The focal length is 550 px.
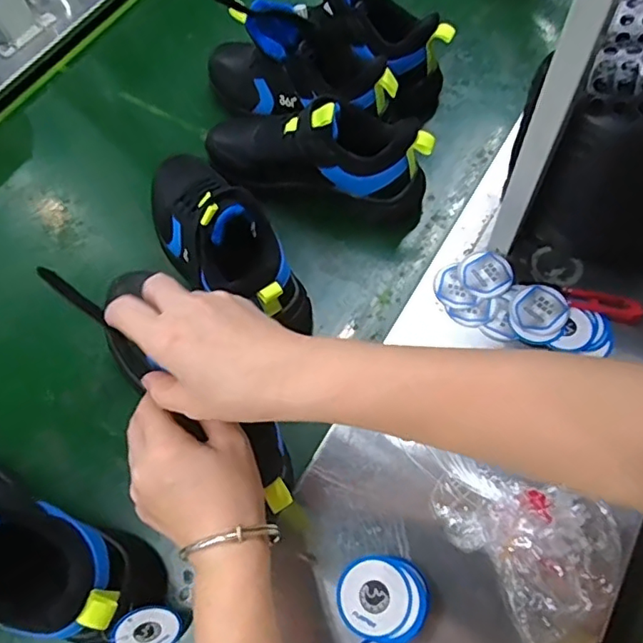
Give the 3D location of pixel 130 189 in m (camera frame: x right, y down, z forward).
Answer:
(-0.217, -0.150, 0.626)

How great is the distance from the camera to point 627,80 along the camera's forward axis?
41.3 cm

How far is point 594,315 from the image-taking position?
489 mm

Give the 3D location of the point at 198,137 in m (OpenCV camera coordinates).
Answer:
(-0.146, -0.218, 0.652)

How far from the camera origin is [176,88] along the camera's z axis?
0.72 m

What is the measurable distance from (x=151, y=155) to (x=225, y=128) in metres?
0.10

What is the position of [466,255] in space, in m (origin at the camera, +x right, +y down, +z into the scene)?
(0.139, -0.064, 0.531)

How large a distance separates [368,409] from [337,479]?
168 mm

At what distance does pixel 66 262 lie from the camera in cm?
58.8

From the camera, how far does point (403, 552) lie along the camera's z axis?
0.42 meters

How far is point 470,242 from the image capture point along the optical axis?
0.54 meters

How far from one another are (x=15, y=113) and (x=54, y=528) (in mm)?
530

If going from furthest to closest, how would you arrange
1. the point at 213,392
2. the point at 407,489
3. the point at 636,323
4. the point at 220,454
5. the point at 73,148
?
the point at 73,148, the point at 636,323, the point at 407,489, the point at 220,454, the point at 213,392

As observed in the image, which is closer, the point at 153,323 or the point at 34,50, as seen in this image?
the point at 153,323

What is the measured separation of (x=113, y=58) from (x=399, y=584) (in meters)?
0.72

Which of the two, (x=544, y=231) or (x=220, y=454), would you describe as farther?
(x=544, y=231)

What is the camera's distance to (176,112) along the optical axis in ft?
2.29

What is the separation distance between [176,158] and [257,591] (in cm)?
42.9

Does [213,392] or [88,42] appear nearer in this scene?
[213,392]

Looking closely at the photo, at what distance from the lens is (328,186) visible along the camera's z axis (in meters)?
0.56

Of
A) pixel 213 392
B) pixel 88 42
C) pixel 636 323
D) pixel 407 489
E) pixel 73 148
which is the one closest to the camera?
pixel 213 392

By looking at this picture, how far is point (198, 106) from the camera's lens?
694 millimetres

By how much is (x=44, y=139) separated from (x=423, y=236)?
0.48m
